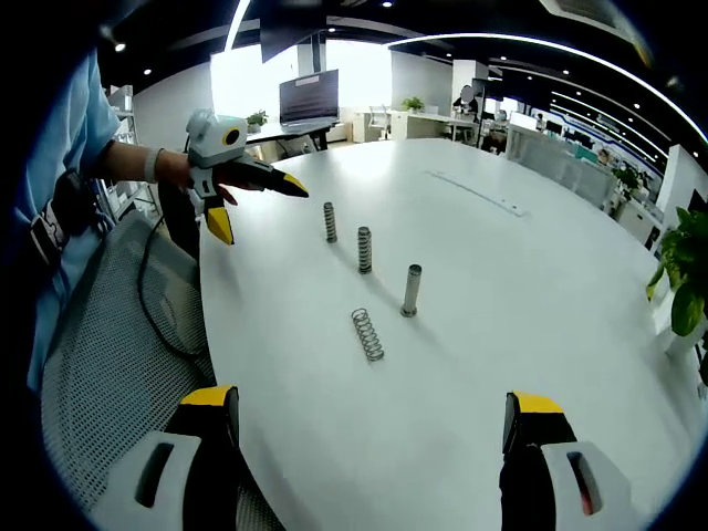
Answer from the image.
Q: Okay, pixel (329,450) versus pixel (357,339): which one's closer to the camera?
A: pixel (329,450)
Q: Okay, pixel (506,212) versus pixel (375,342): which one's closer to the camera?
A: pixel (375,342)
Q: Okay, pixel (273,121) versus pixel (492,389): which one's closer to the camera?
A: pixel (492,389)
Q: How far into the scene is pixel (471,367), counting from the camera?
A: 18.8 cm
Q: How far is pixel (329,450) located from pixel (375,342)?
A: 10.4 cm
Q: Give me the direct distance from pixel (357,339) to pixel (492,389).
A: 13.5 cm
